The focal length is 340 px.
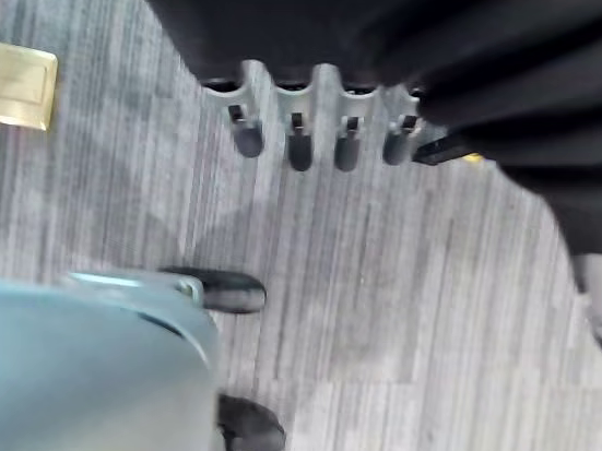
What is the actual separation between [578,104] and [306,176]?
54.1 cm

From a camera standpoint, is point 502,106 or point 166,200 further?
point 166,200

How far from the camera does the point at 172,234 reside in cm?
58.8

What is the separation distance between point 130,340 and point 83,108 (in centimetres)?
53.4

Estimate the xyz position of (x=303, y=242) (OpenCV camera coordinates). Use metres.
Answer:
(0.005, 0.033, 0.628)

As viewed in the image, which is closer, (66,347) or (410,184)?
(66,347)

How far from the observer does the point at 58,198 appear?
1.844 ft

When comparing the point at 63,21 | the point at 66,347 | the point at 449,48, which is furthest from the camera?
the point at 63,21

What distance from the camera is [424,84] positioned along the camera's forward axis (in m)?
0.080

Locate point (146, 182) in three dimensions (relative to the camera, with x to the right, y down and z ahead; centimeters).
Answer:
(-25.2, -6.9, 58.1)

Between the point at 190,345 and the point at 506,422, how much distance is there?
87.2 cm

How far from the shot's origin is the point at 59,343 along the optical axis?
132 millimetres

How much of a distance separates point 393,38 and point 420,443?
33.35 inches

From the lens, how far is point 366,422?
26.51 inches

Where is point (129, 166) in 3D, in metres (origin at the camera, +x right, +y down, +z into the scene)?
(-0.277, -0.095, 0.576)

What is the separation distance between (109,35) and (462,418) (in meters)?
0.996

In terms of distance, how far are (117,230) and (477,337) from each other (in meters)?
0.745

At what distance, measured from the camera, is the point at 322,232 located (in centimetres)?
63.4

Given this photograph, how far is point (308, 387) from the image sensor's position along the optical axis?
25.44 inches

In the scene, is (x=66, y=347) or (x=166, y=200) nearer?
(x=66, y=347)

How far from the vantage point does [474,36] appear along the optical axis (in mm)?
60

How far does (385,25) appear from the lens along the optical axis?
0.233 ft

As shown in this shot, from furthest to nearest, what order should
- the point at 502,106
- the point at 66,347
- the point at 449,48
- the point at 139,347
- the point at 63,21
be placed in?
the point at 63,21, the point at 139,347, the point at 66,347, the point at 502,106, the point at 449,48
